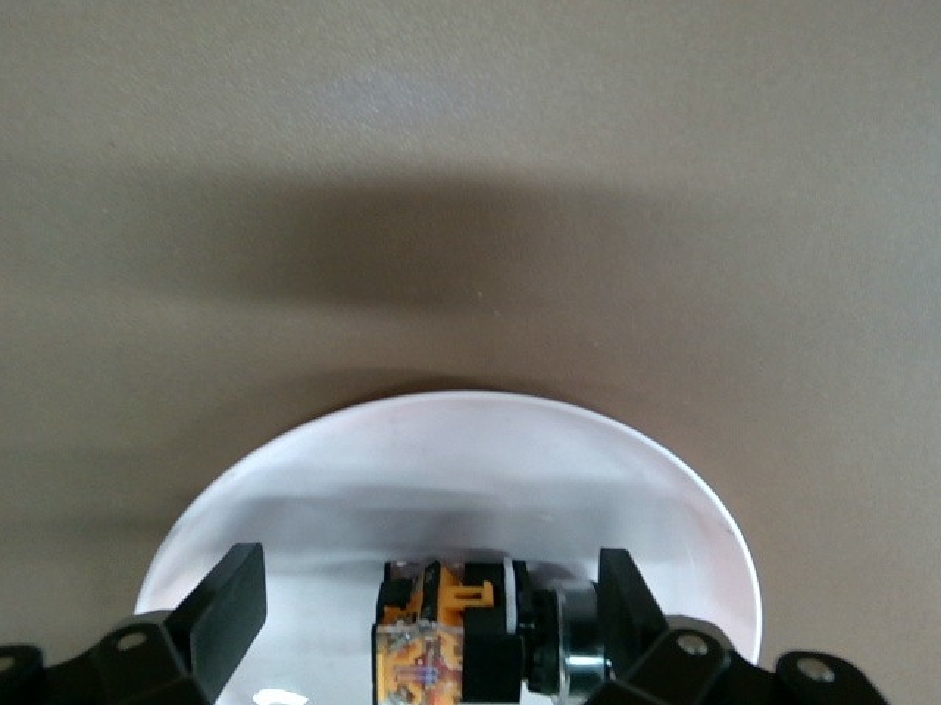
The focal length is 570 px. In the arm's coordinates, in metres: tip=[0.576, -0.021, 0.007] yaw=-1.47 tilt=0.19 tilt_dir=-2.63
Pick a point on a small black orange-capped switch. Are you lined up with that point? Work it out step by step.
Small black orange-capped switch: pixel (471, 646)
Going straight down, the gripper lands at: (435, 539)
Error right in the picture ≈ 0.008 m
Error up in the picture ≈ -0.014 m
Picture right, in the arm's axes = (cos(yaw), sin(yaw)) = (cos(-1.47), sin(-1.47)) = (0.101, -0.995)
Picture up, in the arm's axes = (-sin(yaw), cos(yaw)) = (0.995, 0.101)
Move = error right · picture right + error up · picture up = 0.008 · (0.101, -0.995) + (-0.014) · (0.995, 0.101) = (-0.013, -0.009) m
Target = tip + move = (0.576, -0.021) + (-0.013, -0.009) = (0.563, -0.030) m
Length of the move = √((-0.013)² + (-0.009)²) = 0.016 m
Lined up (within 0.02 m)? 0.016 < 0.02, so yes
